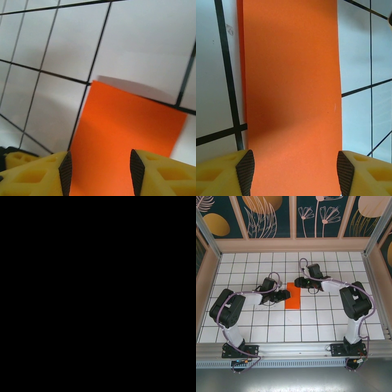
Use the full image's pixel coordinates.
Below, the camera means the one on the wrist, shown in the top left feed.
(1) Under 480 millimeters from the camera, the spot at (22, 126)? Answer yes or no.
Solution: Yes.
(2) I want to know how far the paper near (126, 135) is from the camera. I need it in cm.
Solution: 15.2
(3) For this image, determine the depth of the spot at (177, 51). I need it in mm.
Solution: 137
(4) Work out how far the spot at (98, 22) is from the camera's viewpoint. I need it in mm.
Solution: 192
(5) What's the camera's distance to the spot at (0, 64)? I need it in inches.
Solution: 13.1
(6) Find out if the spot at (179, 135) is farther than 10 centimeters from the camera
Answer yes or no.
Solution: Yes.
